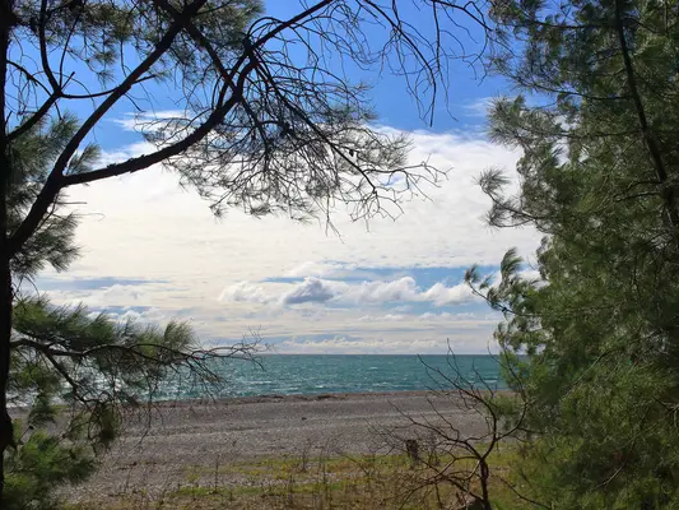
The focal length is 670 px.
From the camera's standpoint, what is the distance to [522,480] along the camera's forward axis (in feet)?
23.0

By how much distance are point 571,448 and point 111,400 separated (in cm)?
338

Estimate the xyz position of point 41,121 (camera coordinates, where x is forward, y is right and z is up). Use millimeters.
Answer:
(4219, -1867, 834)

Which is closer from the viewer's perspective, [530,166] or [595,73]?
[595,73]

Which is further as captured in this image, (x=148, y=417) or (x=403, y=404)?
(x=403, y=404)

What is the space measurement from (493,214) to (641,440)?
217 cm

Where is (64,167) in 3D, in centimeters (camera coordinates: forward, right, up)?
(293, -120, 38)

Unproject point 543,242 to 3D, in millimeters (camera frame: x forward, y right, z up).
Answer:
(7211, 2204, 131)

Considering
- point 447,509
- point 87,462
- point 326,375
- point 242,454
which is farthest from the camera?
point 326,375

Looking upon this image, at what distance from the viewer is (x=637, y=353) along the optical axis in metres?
4.29

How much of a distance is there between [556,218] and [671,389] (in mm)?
1377

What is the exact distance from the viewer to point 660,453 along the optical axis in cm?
382

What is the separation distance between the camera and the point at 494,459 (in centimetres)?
1245

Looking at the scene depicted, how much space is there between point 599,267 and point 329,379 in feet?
206

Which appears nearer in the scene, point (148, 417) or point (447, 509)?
point (148, 417)

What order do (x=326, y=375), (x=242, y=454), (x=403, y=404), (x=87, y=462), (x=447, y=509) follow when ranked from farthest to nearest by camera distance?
(x=326, y=375)
(x=403, y=404)
(x=242, y=454)
(x=447, y=509)
(x=87, y=462)

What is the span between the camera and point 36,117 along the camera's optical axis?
313cm

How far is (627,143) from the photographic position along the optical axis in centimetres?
425

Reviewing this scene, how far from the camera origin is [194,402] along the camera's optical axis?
4.33 m

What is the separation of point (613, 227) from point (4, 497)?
4033mm

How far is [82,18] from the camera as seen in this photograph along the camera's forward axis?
12.3ft

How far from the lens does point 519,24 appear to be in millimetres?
4271

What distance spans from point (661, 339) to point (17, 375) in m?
4.07
